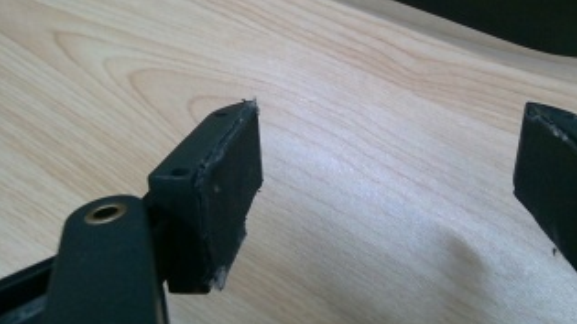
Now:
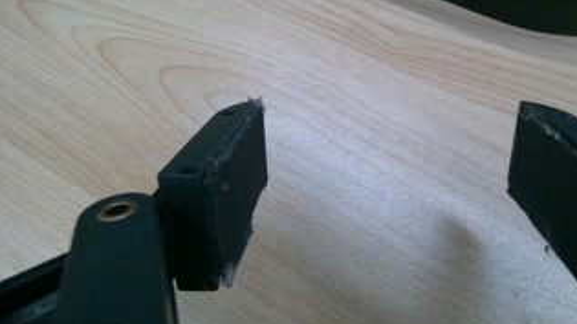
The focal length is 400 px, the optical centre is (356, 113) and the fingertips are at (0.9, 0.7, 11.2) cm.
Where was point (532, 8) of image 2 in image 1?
[552, 32]
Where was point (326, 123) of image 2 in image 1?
[352, 152]
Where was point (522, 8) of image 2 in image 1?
[542, 32]
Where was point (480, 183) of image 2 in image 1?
[506, 211]
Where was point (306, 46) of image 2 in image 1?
[330, 74]
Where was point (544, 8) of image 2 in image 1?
[565, 32]
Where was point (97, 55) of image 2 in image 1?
[130, 87]
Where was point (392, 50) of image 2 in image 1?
[415, 76]
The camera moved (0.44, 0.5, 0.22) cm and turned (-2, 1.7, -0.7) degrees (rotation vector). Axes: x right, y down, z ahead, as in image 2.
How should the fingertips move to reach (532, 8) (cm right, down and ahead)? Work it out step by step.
In image 1: (552, 32)
Lens distortion: small
Without the rotation = (552, 32) rotated by (2, -1.7, 0.7) degrees = (540, 21)
Disparity in y = 21 - 8 = 13 px
Pixels from centre = 21 - 113 = -92 px
Depth = (focal length · move down - pixels from centre · move ahead) / disparity = (400 · 0.5 - (-92) · 0.22) / 13 = (200 - (-20.24)) / 13 = 220.24 / 13 = 16.9 cm
Right of the camera = (x - centre x) · depth / focal length = (532 - 356) · 16.9 / 400 = 7.4 cm
Down from the camera = (y - centre y) · depth / focal length = (8 - 113) · 16.9 / 400 = -4.4 cm
From the fingertips = (right, down, depth) - fingertips = (7.4, -4.4, 16.9) - (0.9, 0.7, 11.2) = (6.5, -5.1, 5.7) cm
Between the fingers? no
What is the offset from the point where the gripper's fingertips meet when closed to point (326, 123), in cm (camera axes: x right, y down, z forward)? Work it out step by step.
In image 1: (352, 152)
Lens distortion: small
Without the rotation = (352, 152) rotated by (2, -1.7, 0.7) degrees = (340, 138)
Disparity in y = 138 - 123 = 15 px
Pixels from centre = 138 - 113 = 25 px
Depth = (focal length · move down - pixels from centre · move ahead) / disparity = (400 · 0.5 - 25 · 0.22) / 15 = (200 - 5.5) / 15 = 194.5 / 15 = 13.0 cm
Right of the camera = (x - centre x) · depth / focal length = (326 - 356) · 13.0 / 400 = -1.0 cm
Down from the camera = (y - centre y) · depth / focal length = (123 - 113) · 13.0 / 400 = 0.3 cm
From the fingertips = (right, down, depth) - fingertips = (-1.0, 0.3, 13.0) - (0.9, 0.7, 11.2) = (-1.9, -0.4, 1.8) cm
Between the fingers? no
